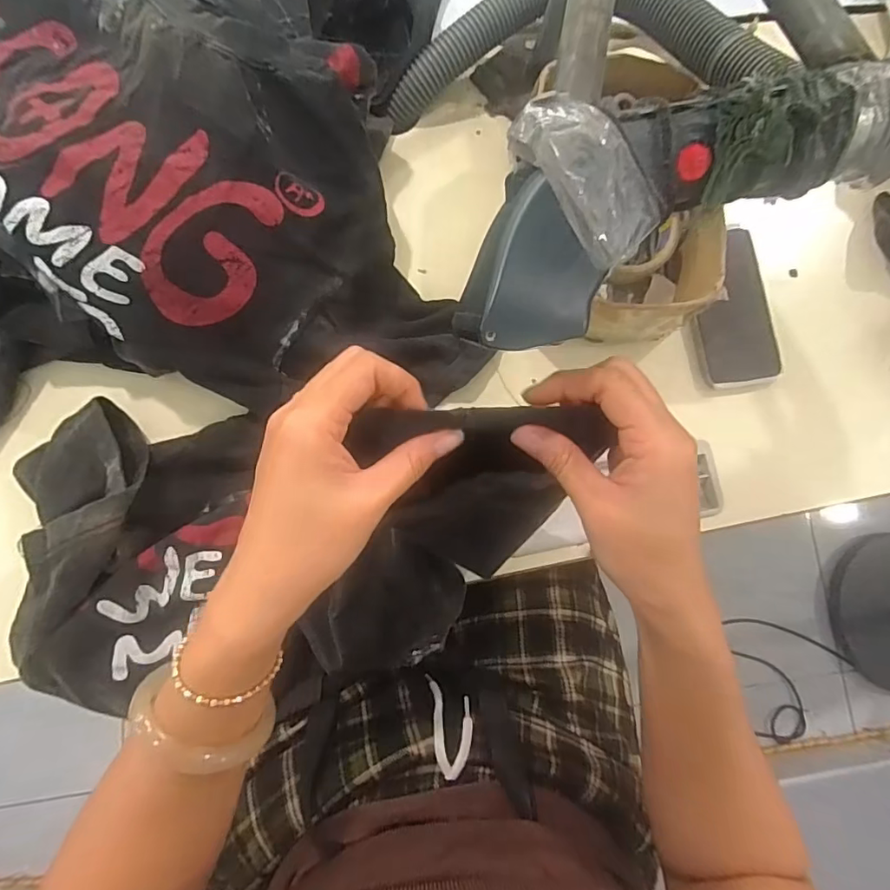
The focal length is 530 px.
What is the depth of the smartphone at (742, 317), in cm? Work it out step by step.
Edges: (728, 229), (765, 383)
Physical span across the line of sight ≈ 15.4 cm
Span in the image = sqrt((765 - 728)^2 + (383 - 229)^2) = 158 px
Depth = focal length * physical span / span in the image = 530 * 15.4 / 158 = 51.7 cm
